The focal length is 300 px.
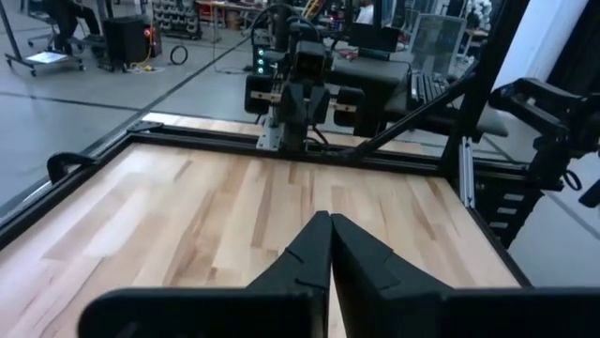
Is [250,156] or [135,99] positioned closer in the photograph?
[250,156]

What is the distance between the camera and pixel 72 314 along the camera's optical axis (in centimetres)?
33.4

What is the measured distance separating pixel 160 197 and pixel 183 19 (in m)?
4.510

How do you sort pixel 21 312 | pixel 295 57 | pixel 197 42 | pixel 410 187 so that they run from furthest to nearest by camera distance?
1. pixel 197 42
2. pixel 410 187
3. pixel 295 57
4. pixel 21 312

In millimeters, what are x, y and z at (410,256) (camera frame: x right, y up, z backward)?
(169, -133, -475)

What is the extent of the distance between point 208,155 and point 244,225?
0.249 meters

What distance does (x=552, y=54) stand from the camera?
334.2 centimetres

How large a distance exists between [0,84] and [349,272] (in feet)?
13.829

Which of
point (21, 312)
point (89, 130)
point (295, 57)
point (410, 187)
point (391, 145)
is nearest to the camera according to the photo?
point (21, 312)

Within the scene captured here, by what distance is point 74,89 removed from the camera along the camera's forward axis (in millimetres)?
3067

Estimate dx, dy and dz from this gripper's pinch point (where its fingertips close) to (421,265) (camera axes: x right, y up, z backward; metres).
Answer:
(0.171, -0.123, -0.353)

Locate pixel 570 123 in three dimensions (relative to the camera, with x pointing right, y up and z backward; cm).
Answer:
(57.8, 10.5, -64.8)

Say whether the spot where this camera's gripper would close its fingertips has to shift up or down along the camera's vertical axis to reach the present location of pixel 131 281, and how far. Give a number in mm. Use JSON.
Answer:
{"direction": "down", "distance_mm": 118}

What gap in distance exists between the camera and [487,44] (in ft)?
1.859

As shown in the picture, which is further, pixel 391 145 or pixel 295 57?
pixel 391 145

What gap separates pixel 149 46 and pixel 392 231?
4226mm

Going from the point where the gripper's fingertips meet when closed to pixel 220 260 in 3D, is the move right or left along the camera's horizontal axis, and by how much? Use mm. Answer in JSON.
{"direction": "left", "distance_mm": 125}

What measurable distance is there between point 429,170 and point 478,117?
151 millimetres

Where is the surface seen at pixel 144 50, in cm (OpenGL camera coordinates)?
(-195.0, 150.5, -371.8)

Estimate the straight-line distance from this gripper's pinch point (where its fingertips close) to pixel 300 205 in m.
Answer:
0.447

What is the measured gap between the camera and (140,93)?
10.398 feet

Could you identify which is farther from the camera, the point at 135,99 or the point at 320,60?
the point at 135,99

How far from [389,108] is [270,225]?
0.657 meters

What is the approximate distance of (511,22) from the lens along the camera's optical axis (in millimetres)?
530

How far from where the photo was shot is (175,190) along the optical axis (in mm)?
550

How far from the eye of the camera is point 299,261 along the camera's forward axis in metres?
0.069

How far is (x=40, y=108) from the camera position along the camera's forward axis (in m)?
2.633
